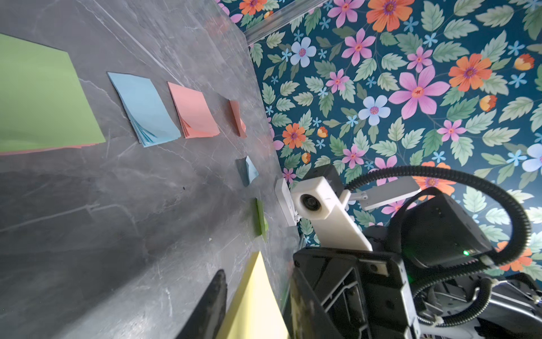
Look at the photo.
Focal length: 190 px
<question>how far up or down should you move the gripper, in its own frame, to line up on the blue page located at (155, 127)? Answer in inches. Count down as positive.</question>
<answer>-1.3</answer>
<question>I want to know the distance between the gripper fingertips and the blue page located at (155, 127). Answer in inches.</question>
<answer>7.6</answer>
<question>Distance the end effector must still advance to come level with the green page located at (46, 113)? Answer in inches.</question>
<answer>3.0</answer>
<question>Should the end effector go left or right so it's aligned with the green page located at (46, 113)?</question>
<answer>left</answer>
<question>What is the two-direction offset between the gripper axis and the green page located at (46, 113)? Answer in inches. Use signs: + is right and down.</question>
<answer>-6.1, -2.4</answer>
